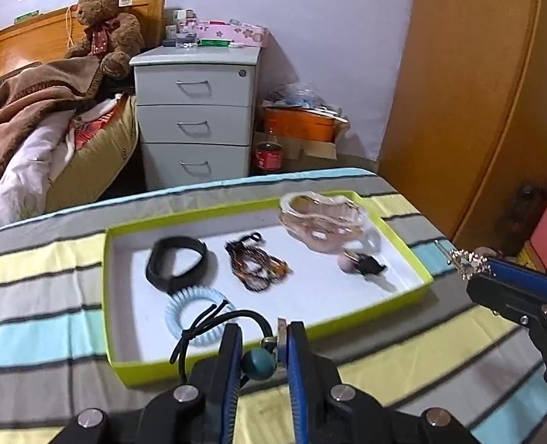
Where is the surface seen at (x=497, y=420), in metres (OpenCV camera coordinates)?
(0.199, 0.164, 0.180)

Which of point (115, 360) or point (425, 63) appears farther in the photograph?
point (425, 63)

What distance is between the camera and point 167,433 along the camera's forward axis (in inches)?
2.22

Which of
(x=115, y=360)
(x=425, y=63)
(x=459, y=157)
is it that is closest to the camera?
(x=115, y=360)

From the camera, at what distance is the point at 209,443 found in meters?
0.06

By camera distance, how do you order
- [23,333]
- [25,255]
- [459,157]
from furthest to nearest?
[459,157] → [25,255] → [23,333]

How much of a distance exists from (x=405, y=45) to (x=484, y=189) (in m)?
0.85

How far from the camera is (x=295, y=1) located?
1.11m

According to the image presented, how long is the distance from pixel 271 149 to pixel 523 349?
3.416 feet

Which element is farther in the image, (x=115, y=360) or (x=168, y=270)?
(x=168, y=270)

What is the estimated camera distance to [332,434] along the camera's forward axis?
64 mm

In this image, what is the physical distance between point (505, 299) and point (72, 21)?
1713 mm

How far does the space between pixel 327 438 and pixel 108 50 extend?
1227mm

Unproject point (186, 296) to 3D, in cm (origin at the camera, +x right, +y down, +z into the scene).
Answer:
(-7.2, 6.1, 24.9)

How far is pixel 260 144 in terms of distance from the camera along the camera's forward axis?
1168 millimetres

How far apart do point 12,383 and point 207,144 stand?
95.3cm

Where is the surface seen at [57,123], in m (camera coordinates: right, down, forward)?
(-0.575, -0.281, 0.676)

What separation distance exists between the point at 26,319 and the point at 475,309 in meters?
0.45

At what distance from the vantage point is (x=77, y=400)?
0.551 feet

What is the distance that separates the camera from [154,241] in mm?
297

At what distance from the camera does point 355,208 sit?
318 mm

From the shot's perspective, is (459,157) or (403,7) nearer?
(459,157)

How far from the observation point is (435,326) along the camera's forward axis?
26.0cm
